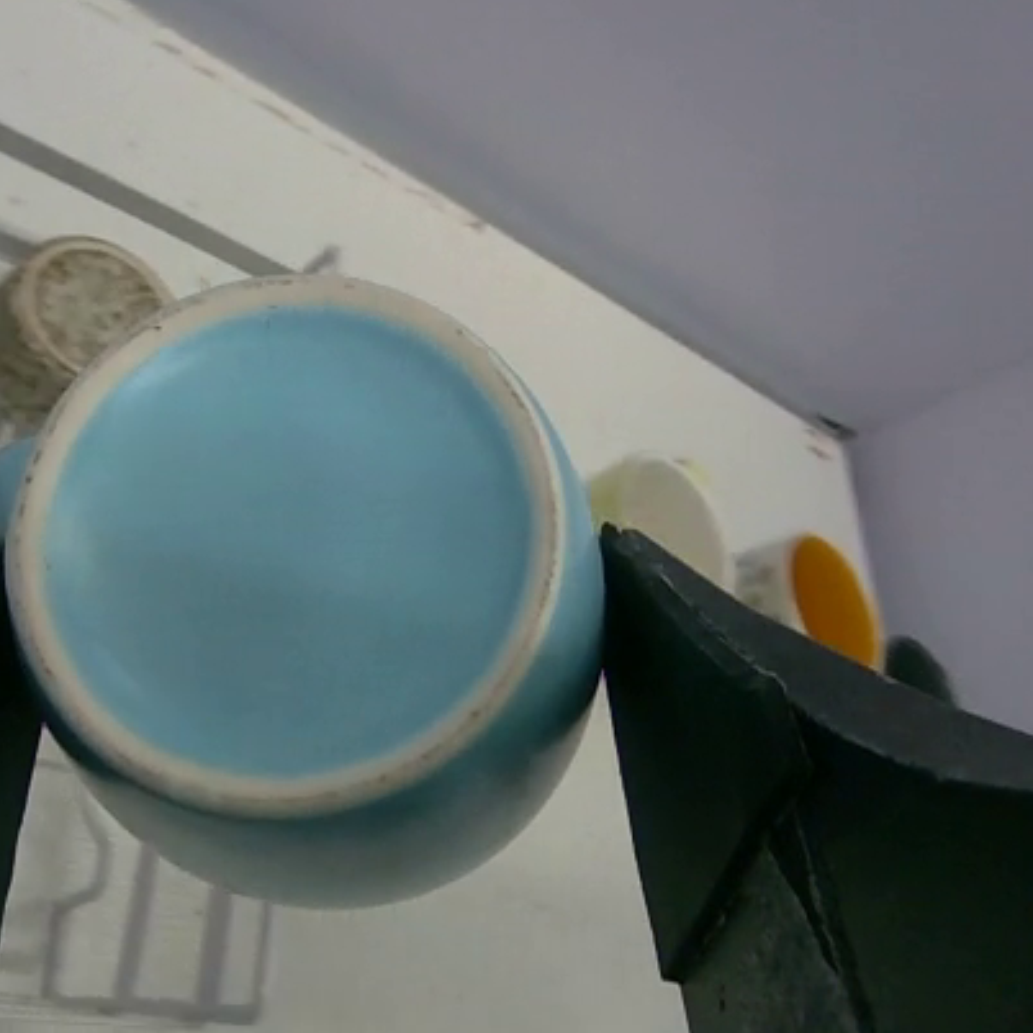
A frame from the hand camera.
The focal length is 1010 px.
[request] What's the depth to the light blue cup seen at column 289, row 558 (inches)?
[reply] 3.9 in.
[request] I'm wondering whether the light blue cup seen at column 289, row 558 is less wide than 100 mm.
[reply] Yes
